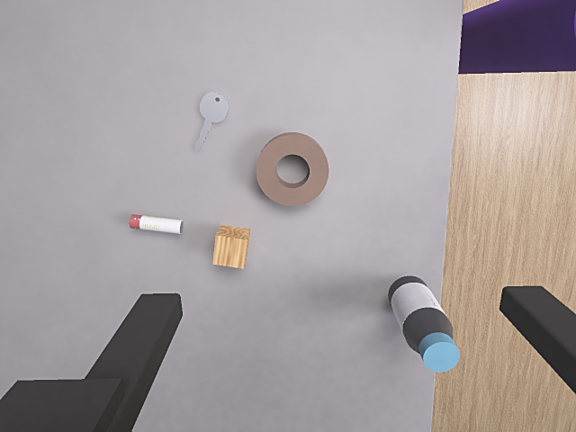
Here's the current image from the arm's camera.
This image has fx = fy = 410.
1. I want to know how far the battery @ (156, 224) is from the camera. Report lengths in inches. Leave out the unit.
15.8
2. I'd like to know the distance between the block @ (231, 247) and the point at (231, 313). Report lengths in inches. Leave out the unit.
3.8
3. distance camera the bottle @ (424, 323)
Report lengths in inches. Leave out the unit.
14.0
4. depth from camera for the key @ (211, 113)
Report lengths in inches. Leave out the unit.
14.9
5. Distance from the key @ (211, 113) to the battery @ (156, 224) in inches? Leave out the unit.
4.8
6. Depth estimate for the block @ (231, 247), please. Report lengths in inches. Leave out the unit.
15.4
